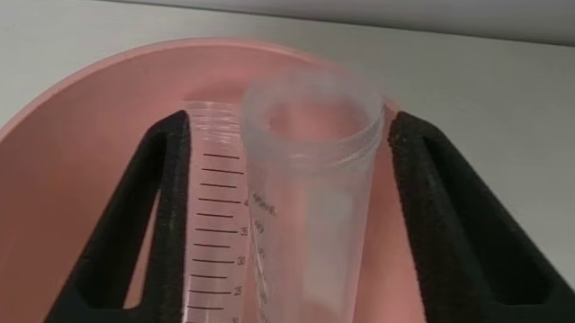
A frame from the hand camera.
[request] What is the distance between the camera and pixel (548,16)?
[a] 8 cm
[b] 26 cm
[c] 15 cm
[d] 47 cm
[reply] [b]
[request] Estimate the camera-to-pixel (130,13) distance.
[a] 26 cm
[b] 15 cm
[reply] [a]
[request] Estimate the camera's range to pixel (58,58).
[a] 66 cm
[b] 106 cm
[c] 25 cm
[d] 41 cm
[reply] [c]
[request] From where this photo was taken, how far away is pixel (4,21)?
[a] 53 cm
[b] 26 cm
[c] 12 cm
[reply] [b]
